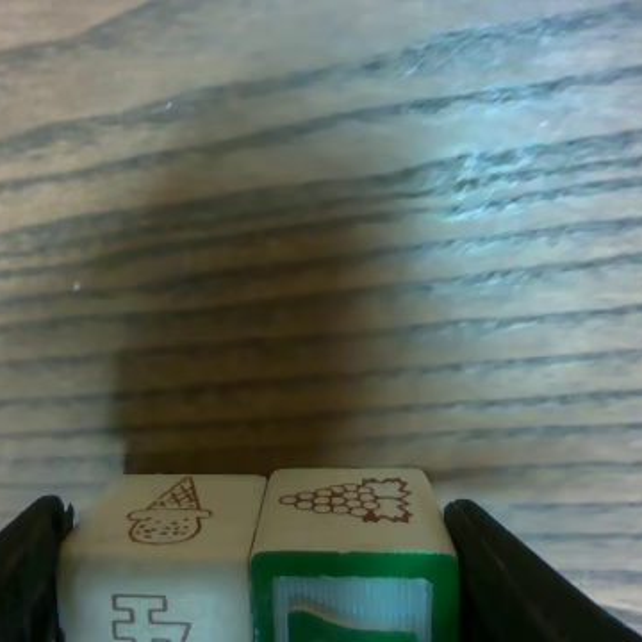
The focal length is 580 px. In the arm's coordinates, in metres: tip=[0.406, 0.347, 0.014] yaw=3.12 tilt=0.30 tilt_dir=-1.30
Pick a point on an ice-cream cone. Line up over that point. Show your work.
Ice-cream cone: pixel (166, 514)
Where the gripper would land: (273, 531)
Gap right in the image ≈ -0.019 m
Gap up in the image ≈ 0.001 m
Image right, in the arm's axes = (cos(yaw), sin(yaw)) = (cos(3.12), sin(3.12)) = (-1.000, 0.022)
Image up, in the arm's axes = (-sin(yaw), cos(yaw)) = (-0.022, -1.000)
Move = gap right × image right + gap up × image up = -0.019 × (-1.000, 0.022) + 0.001 × (-0.022, -1.000) = (0.019, -0.001) m
New position = tip + move = (0.406, 0.347) + (0.019, -0.001) = (0.425, 0.346) m
Length of the move = √(0.019² + (-0.001)²) = 0.019 m
Lined up before moving (within 0.02 m)? 0.019 < 0.02, so yes
